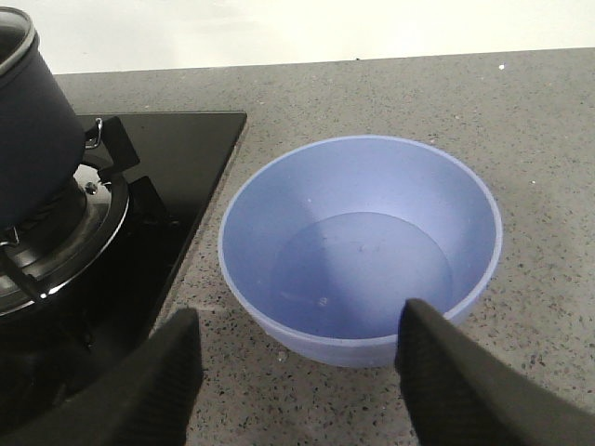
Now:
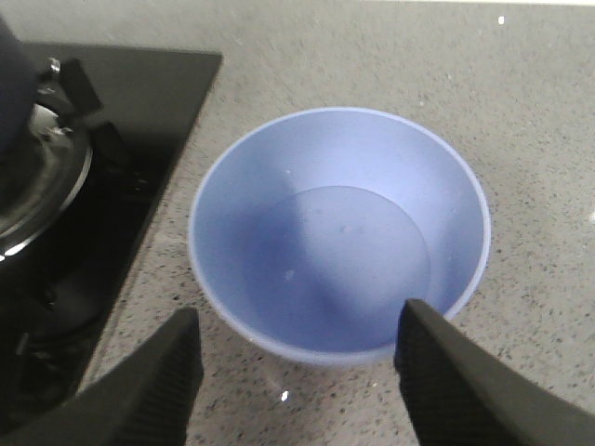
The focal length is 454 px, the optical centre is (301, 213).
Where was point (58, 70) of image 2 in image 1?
[100, 127]
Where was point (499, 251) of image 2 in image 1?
[521, 265]
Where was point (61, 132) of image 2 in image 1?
[102, 185]
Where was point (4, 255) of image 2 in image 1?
[47, 293]
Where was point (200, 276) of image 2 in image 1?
[231, 286]
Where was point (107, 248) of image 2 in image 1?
[142, 282]
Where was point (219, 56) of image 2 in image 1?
[243, 114]
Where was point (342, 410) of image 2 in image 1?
[375, 422]
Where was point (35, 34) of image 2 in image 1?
[81, 109]
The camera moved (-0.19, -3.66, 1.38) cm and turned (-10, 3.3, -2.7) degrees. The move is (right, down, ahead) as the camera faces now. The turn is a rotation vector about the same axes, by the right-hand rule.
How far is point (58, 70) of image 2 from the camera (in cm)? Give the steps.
Same point in image 1: (100, 127)
Lens distortion: small
Corrected for the turn = (100, 127) rotated by (10, -3.3, 2.7) degrees = (63, 26)
Shift in y = 26 - 70 = -44 px
Pixels from centre = 26 - 213 = -187 px
Depth = (focal length * move down - pixels from centre * move ahead) / shift = (454 * (-3.66) - (-187) * 1.38) / (-44) = (-1661.64 - (-258.06)) / (-44) = -1403.58 / (-44) = 31.9 cm
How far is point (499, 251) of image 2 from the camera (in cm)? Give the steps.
Same point in image 1: (521, 265)
Lens distortion: small
Corrected for the turn = (521, 265) rotated by (10, -3.3, 2.7) degrees = (487, 195)
Shift in y = 195 - 251 = -56 px
Pixels from centre = 195 - 213 = -18 px
Depth = (focal length * move down - pixels from centre * move ahead) / shift = (454 * (-3.66) - (-18) * 1.38) / (-56) = (-1661.64 - (-24.84)) / (-56) = -1636.8 / (-56) = 29.2 cm
